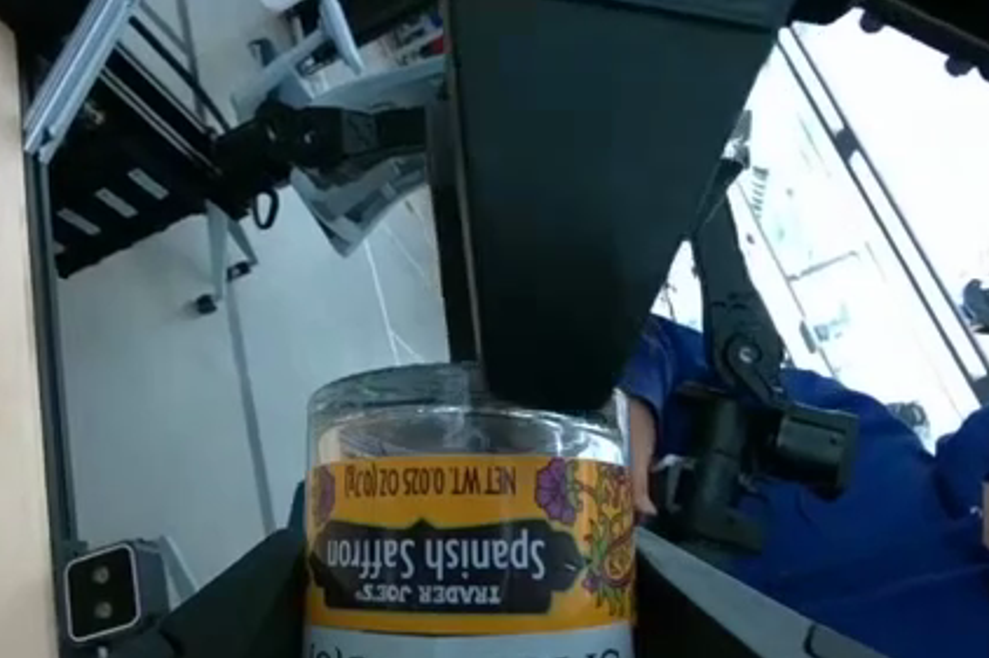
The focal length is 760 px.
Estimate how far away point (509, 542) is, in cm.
7.6
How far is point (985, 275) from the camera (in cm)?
295.6
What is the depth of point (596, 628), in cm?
7.9
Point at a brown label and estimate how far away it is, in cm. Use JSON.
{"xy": [467, 546], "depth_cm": 7.6}
